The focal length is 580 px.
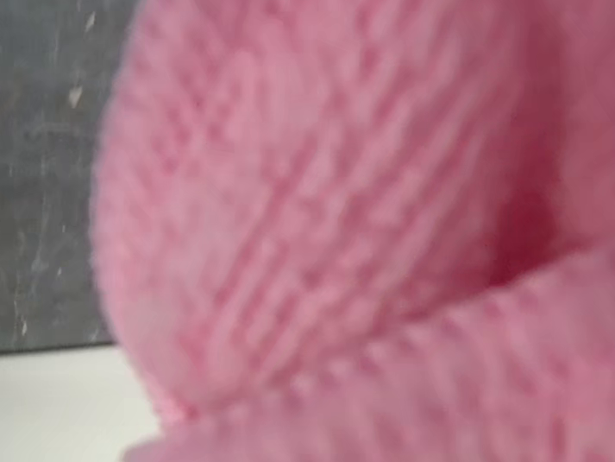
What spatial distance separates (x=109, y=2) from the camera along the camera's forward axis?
237 mm

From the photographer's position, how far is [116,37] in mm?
234

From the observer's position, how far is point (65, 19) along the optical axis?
0.24m

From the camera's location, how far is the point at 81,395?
0.685 feet

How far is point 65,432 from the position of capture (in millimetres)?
209

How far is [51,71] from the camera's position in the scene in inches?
9.55

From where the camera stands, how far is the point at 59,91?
23.9cm

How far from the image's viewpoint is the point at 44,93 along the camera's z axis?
0.794ft
